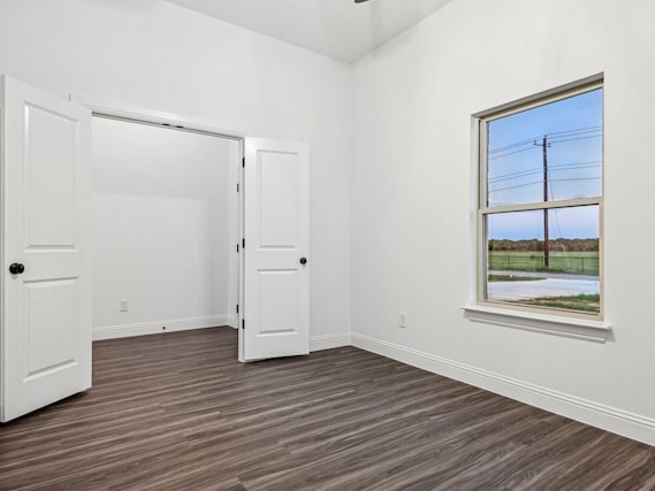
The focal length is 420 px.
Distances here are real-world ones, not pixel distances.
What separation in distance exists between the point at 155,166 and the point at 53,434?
3688 millimetres

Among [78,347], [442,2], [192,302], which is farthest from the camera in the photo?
[192,302]

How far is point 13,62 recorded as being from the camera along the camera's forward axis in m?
2.91

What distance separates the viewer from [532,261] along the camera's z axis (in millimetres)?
3130

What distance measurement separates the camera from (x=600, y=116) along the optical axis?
271 cm

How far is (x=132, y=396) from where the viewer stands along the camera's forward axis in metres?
2.99

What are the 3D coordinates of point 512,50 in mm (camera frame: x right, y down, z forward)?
(1332, -1408, 3062)

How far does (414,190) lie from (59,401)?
10.6 ft

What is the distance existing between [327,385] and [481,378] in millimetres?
1180

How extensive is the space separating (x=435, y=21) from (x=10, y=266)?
3705 mm

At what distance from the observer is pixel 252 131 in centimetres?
404

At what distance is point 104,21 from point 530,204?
3.54 metres

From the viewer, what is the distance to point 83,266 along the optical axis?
9.88ft

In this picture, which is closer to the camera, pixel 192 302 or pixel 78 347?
pixel 78 347

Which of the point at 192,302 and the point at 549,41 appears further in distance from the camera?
the point at 192,302

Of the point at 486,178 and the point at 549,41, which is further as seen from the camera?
the point at 486,178

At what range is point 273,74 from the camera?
4189 mm

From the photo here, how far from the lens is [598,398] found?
257cm

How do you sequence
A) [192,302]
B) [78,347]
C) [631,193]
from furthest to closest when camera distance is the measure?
[192,302] → [78,347] → [631,193]

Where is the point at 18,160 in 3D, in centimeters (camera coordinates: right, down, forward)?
(-192, -53, 258)

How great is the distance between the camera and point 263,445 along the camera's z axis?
225cm

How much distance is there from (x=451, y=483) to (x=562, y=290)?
1647mm

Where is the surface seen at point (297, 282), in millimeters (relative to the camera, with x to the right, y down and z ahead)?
(-295, 361, 4124)
